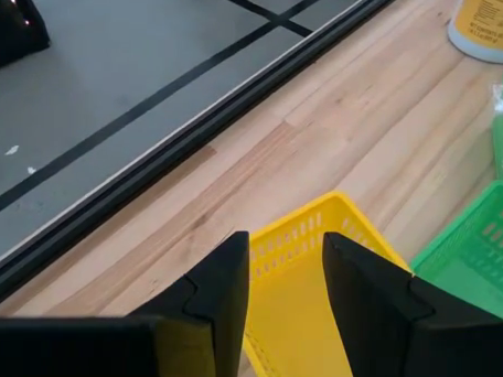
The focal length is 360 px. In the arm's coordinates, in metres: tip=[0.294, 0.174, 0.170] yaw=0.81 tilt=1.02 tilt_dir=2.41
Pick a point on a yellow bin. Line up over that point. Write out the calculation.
Yellow bin: at (292, 345)
Going straight down, the gripper lands at: (283, 372)
Gap right in the image ≈ 0.007 m
Gap up in the image ≈ 0.018 m
Image right, in the arm's axes = (cos(yaw), sin(yaw)) = (cos(0.81), sin(0.81)) = (0.689, 0.724)
Image up, in the arm's axes = (-sin(yaw), cos(yaw)) = (-0.724, 0.689)
Move = gap right · image right + gap up · image up = 0.007 · (0.689, 0.724) + 0.018 · (-0.724, 0.689) = (-0.008, 0.017) m
Target = tip + move = (0.294, 0.174) + (-0.008, 0.017) = (0.286, 0.191) m
Length of the move = √((-0.008)² + 0.017²) = 0.019 m
Already lined up (within 0.02 m)? 0.019 < 0.02, so yes
